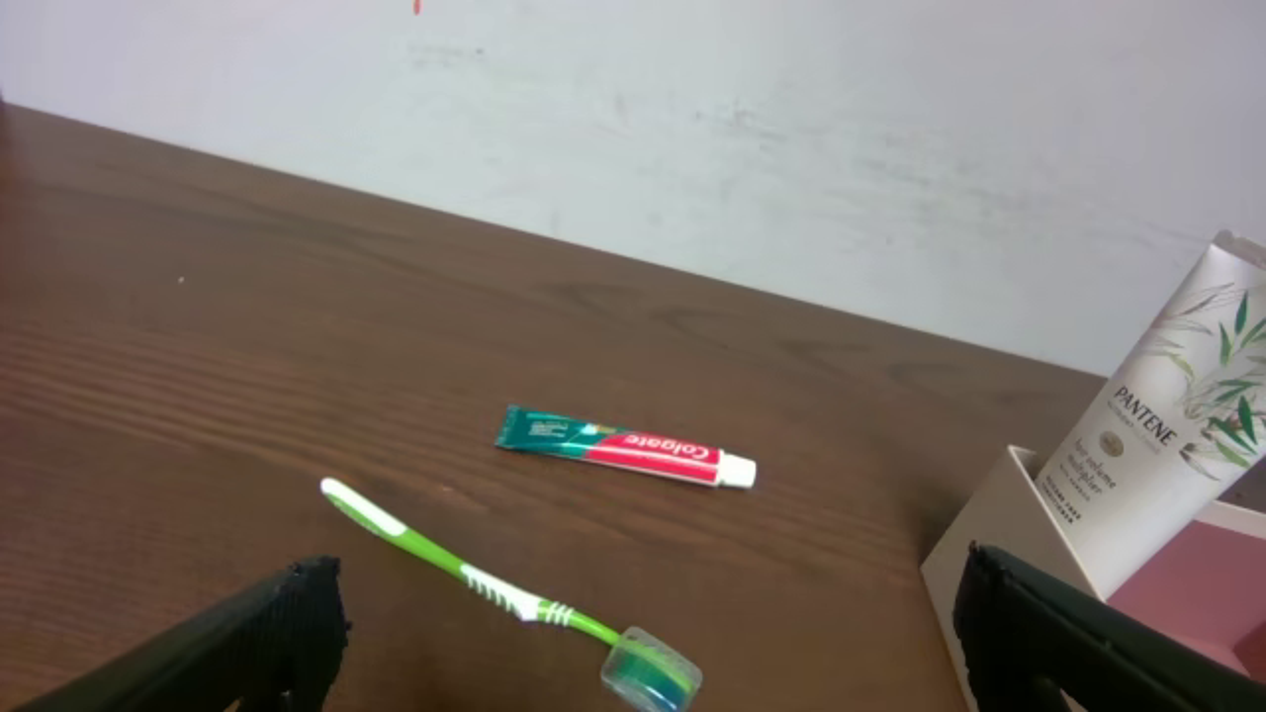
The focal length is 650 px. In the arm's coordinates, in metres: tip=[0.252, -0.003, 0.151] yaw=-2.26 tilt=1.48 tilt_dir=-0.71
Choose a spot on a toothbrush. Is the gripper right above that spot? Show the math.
Toothbrush: at (653, 675)
Spot straight below the gripper: below the image
Offset right in the image ≈ 0.049 m
Offset up in the image ≈ 0.086 m
Image right, in the arm's axes = (cos(yaw), sin(yaw)) = (cos(-2.26), sin(-2.26)) = (-0.636, -0.772)
Image up, in the arm's axes = (-sin(yaw), cos(yaw)) = (0.772, -0.636)
Move = offset right × image right + offset up × image up = 0.049 × (-0.636, -0.772) + 0.086 × (0.772, -0.636) = (0.035, -0.093) m
Target = tip + move = (0.252, -0.003) + (0.035, -0.093) = (0.287, -0.096) m
Distance to move = √(0.035² + (-0.093)²) = 0.099 m
Lined up (within 0.02 m)? 0.099 ≥ 0.02, so no
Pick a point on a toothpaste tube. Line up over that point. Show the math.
Toothpaste tube: at (546, 434)
Spot straight below the gripper: below the image
Offset right in the image ≈ -0.009 m
Offset up in the image ≈ 0.222 m
Image right, in the arm's axes = (cos(yaw), sin(yaw)) = (cos(-2.26), sin(-2.26)) = (-0.636, -0.772)
Image up, in the arm's axes = (-sin(yaw), cos(yaw)) = (0.772, -0.636)
Move = offset right × image right + offset up × image up = -0.009 × (-0.636, -0.772) + 0.222 × (0.772, -0.636) = (0.177, -0.134) m
Target = tip + move = (0.252, -0.003) + (0.177, -0.134) = (0.429, -0.137) m
Distance to move = √(0.177² + (-0.134)²) = 0.222 m
Lined up already (within 0.02 m)? 0.222 ≥ 0.02, so no
